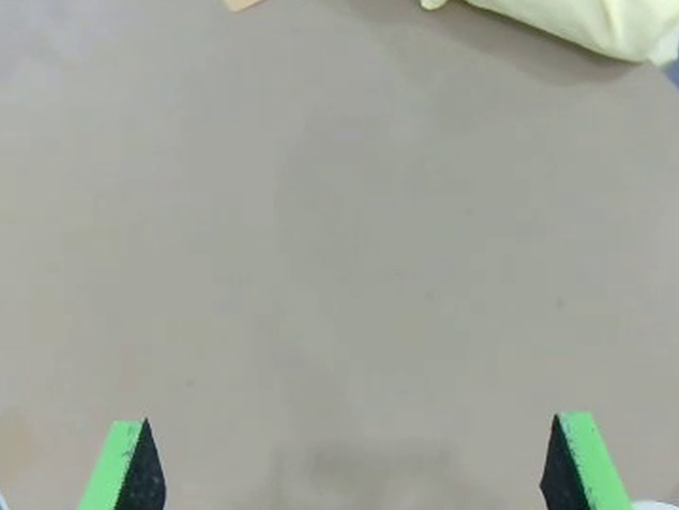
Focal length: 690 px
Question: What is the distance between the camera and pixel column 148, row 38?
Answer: 531 mm

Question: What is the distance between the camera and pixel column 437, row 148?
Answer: 491 mm

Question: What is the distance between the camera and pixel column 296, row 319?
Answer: 450 mm

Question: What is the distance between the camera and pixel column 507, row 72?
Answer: 513 mm

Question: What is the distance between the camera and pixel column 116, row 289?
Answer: 459 mm

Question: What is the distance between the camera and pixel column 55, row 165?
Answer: 494 mm

